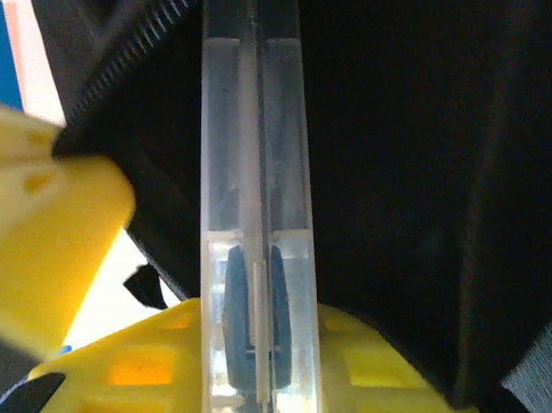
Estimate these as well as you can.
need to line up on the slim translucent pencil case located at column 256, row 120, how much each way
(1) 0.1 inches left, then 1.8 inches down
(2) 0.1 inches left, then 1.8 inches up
(2)
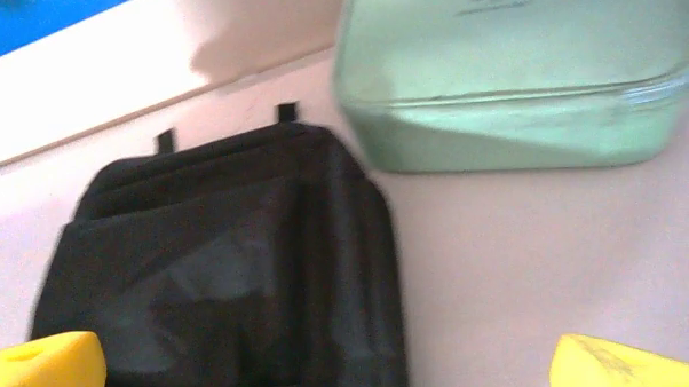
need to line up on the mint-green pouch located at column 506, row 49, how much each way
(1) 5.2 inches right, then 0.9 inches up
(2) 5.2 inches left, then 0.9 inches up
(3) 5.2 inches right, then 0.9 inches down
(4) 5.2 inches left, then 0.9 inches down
(1)
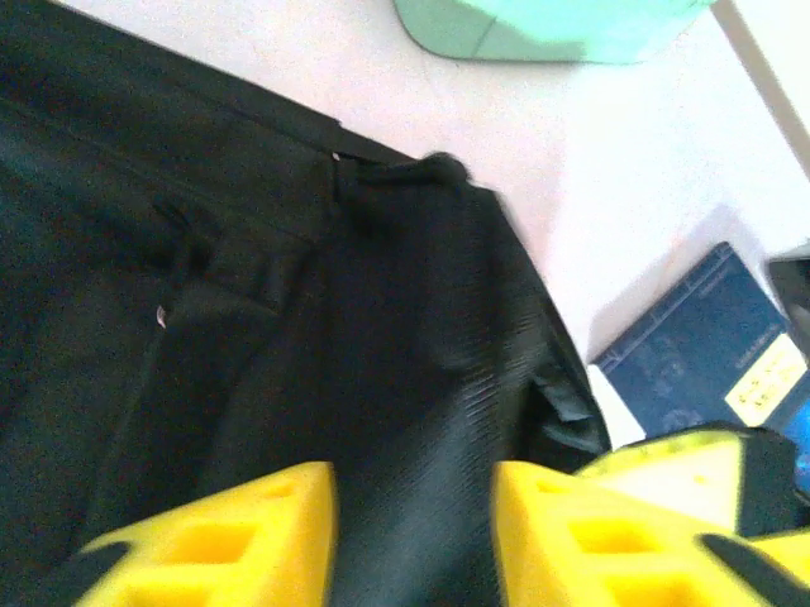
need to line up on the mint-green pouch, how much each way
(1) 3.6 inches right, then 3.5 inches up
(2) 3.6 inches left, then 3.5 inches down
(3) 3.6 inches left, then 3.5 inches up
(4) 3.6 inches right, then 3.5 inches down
(1)
